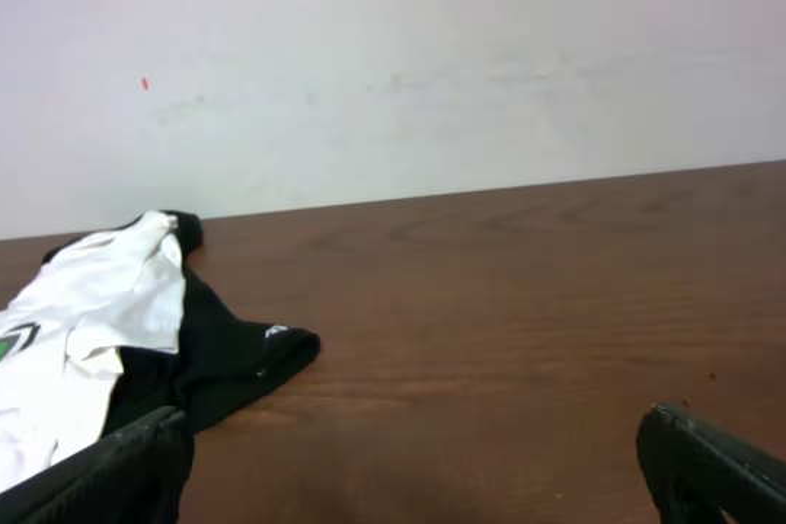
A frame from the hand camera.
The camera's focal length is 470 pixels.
Input: The white T-shirt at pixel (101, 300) left of the gripper?
Output: yes
Input: How far away along the pointing direction is the white T-shirt from the gripper fingertips? Reply in plain English.
Output: I'd say 26.0 cm.
